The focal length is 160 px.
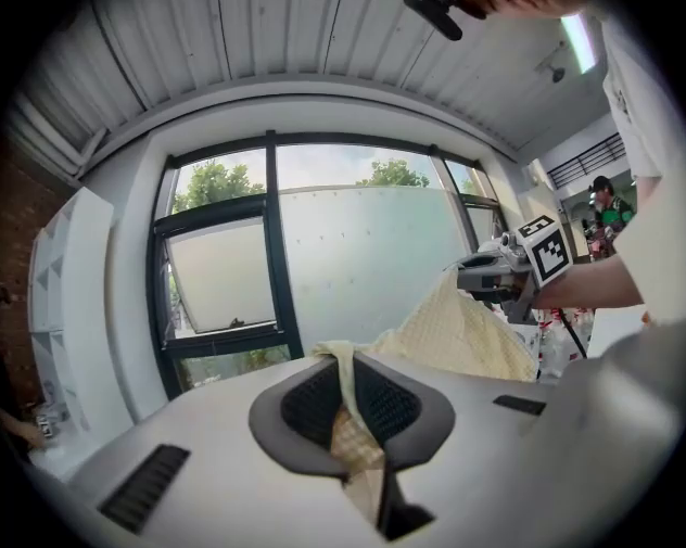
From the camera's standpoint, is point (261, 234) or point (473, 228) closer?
point (261, 234)

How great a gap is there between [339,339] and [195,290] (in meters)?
1.003

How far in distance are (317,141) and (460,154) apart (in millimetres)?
1896

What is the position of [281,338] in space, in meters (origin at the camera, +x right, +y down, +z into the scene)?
(-0.338, 0.354, 0.841)

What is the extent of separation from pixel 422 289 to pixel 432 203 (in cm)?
83.2

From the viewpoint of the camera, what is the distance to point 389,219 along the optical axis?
47.40 inches

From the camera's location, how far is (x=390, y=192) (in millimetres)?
1249

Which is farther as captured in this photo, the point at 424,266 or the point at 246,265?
the point at 424,266

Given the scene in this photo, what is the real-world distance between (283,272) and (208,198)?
0.821 m

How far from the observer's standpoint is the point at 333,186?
1127 millimetres

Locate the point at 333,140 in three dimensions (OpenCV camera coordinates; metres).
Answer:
(-0.080, -1.145, 1.176)

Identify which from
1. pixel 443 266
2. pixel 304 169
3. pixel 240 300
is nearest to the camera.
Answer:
pixel 240 300

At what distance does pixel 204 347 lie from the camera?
2.385 feet

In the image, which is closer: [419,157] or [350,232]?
[350,232]

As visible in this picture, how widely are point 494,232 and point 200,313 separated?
3.055 metres

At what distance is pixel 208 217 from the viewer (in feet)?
2.733

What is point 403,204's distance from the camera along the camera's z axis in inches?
49.80

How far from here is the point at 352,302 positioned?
104.1cm

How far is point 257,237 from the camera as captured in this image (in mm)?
993

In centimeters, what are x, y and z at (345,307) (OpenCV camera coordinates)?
(1.7, 21.4, 102.7)

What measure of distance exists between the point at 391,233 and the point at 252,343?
3.843ft

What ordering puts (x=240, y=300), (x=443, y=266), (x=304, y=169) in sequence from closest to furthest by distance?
(x=240, y=300), (x=304, y=169), (x=443, y=266)

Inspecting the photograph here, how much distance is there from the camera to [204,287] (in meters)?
0.887
